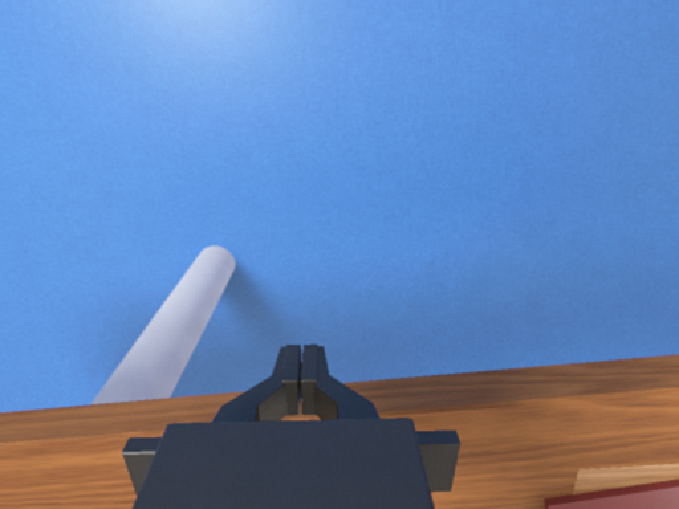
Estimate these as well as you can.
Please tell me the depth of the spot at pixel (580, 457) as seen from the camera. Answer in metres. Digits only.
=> 0.247
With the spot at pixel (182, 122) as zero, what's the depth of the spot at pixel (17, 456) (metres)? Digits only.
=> -0.610
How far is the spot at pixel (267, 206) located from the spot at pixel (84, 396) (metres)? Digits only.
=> 0.825
